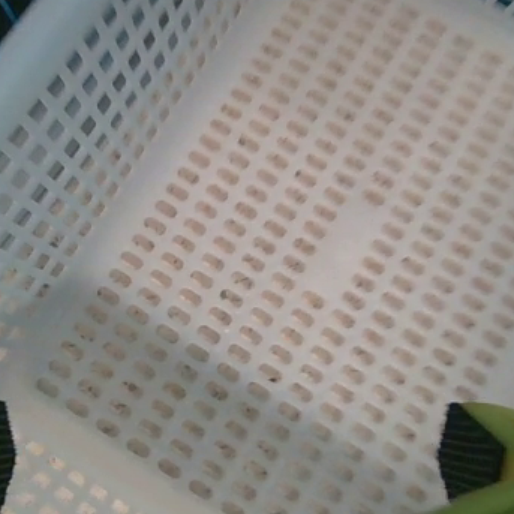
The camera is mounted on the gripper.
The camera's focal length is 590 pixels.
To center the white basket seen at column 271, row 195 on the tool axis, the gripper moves 2.1cm to the right and 4.3cm down.
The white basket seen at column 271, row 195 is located 18.9cm from the end effector's fingertips.
